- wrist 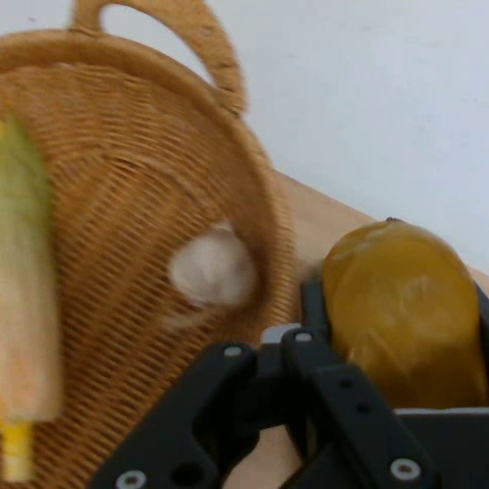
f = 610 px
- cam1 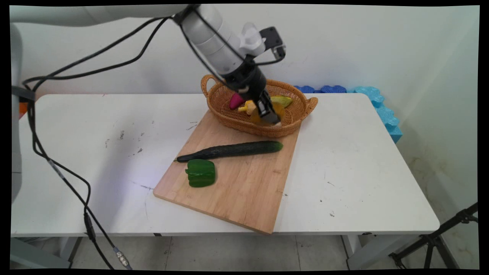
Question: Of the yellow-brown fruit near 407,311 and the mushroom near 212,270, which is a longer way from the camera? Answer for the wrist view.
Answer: the mushroom

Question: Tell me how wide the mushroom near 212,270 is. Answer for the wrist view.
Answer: 41mm

